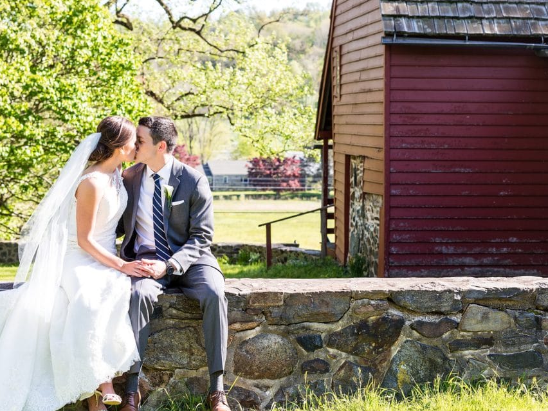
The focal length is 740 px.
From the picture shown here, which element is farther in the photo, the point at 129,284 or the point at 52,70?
the point at 52,70

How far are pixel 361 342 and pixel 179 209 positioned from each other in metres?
1.33

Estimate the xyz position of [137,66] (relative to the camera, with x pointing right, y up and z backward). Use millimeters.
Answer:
(-3114, 3180, -16967)

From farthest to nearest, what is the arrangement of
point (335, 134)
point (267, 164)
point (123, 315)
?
point (267, 164) → point (335, 134) → point (123, 315)

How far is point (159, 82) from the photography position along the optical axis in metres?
22.8

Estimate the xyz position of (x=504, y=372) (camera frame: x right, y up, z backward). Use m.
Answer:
(1.38, -1.00, -4.45)

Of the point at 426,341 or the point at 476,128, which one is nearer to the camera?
the point at 426,341

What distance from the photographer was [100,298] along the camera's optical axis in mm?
3930

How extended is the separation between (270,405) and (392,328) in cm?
84

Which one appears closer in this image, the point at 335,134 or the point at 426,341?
the point at 426,341

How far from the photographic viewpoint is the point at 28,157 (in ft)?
49.9

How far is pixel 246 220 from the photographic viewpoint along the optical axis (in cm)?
3205

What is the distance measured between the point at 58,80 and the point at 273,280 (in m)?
11.9

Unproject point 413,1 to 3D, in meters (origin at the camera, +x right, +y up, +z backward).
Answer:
(1.86, 2.73, -9.97)

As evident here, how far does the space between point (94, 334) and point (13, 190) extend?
568 inches

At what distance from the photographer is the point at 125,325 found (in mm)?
3915

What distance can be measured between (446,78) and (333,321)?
690cm

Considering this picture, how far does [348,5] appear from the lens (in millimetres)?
13038

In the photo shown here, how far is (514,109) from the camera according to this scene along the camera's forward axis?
10.5m

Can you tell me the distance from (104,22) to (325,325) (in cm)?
1323

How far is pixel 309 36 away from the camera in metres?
75.6

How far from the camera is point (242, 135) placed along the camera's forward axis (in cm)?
2214

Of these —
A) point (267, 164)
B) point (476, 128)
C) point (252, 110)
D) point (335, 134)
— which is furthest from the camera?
point (267, 164)
